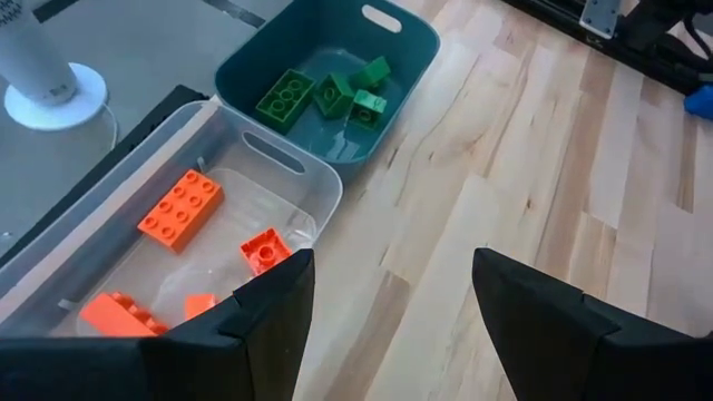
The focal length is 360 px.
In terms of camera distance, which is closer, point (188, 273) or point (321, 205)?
point (188, 273)

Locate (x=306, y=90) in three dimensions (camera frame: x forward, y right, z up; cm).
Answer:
(36.9, -5.4, 11.6)

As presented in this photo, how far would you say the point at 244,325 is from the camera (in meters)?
0.06

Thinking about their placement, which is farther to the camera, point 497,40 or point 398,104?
point 497,40

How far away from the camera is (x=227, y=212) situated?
32.4 cm

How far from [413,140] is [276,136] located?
17.7 centimetres

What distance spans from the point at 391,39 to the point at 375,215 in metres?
0.20

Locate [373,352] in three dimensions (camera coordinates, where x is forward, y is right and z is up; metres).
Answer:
(0.296, 0.011, -0.122)

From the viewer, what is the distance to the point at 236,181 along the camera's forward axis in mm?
338

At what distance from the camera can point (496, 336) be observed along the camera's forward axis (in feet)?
0.30

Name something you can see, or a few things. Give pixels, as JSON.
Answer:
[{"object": "clear bin", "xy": [292, 167]}]

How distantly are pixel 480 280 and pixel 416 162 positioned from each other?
29.6cm

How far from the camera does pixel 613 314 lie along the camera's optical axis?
2.57 inches

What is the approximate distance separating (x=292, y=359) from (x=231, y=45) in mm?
1717

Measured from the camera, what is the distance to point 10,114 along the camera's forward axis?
1205 millimetres

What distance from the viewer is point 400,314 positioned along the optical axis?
1.030 ft

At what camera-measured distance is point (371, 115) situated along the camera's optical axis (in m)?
0.37
